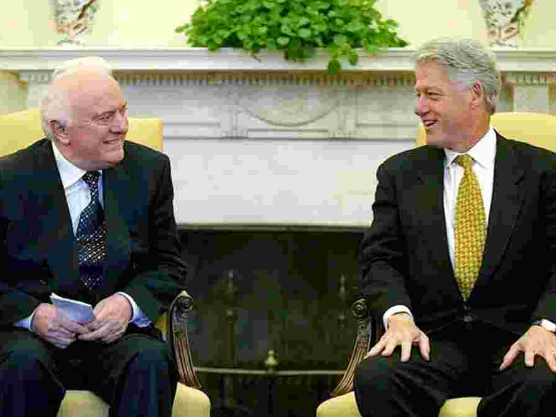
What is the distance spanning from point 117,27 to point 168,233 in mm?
2301

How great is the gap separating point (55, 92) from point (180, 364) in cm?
83

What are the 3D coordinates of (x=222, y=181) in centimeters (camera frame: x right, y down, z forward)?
(-24, -12, 532)

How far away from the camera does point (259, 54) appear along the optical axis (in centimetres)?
511

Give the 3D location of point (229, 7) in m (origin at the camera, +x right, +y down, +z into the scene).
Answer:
(-0.20, -0.85, 5.12)

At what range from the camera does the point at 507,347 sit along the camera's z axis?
10.8 feet

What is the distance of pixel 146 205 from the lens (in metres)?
3.48

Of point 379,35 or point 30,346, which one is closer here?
point 30,346

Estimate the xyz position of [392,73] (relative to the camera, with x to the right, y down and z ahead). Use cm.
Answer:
(49, -57, 519)

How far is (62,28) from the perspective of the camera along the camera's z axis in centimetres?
531

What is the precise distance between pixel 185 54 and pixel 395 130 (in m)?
0.96

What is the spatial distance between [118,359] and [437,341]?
34.0 inches

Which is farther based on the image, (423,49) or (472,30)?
(472,30)

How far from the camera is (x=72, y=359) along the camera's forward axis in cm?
330

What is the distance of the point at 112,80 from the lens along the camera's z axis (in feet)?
11.1

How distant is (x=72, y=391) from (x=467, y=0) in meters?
3.07

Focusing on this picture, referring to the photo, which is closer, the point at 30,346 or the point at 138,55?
the point at 30,346

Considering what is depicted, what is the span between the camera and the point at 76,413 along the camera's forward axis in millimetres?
3112

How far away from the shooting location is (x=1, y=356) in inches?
123

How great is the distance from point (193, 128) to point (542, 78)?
1.52 metres

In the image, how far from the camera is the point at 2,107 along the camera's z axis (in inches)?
216
